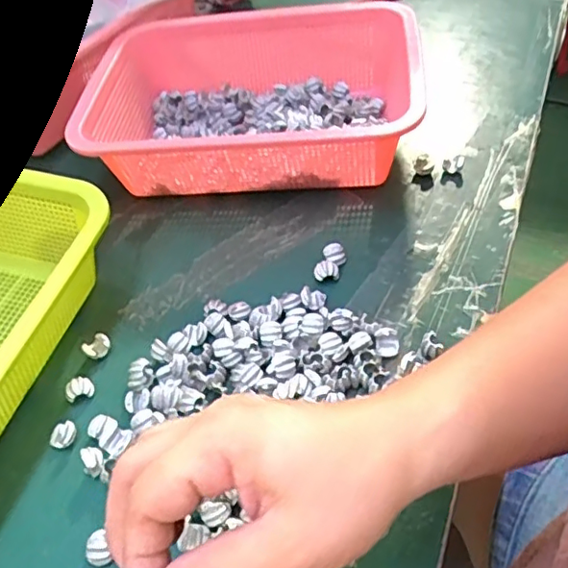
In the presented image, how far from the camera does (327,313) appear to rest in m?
0.37

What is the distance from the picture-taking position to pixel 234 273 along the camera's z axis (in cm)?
42.0

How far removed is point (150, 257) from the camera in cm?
44.1

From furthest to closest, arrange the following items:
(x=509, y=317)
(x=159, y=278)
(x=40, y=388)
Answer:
(x=159, y=278)
(x=40, y=388)
(x=509, y=317)

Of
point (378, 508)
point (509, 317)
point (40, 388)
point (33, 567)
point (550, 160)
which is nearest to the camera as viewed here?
point (378, 508)

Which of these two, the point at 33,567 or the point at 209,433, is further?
the point at 33,567

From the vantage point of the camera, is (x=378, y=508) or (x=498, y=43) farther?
(x=498, y=43)

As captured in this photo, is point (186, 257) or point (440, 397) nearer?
point (440, 397)

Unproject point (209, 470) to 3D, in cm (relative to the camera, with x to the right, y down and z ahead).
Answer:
(-2.5, 6.3, 19.5)

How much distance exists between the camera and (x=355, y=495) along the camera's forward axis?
0.19m

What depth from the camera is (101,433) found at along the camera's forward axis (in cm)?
33.9

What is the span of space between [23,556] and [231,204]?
0.918ft

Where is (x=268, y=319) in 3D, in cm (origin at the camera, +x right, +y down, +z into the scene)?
(-1.0, 2.3, 37.4)

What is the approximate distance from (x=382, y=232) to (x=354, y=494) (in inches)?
10.59

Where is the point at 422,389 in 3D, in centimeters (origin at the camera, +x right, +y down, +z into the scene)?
(5.6, 4.3, 23.2)

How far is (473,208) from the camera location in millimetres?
432

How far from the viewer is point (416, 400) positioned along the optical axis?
8.89 inches

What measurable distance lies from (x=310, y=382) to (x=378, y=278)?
10.0cm

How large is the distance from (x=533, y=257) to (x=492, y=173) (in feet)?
3.31

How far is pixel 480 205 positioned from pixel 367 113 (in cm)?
13.0

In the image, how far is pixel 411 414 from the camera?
0.22 metres

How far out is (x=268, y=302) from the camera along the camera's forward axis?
1.272ft

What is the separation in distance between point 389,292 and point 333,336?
0.184 ft
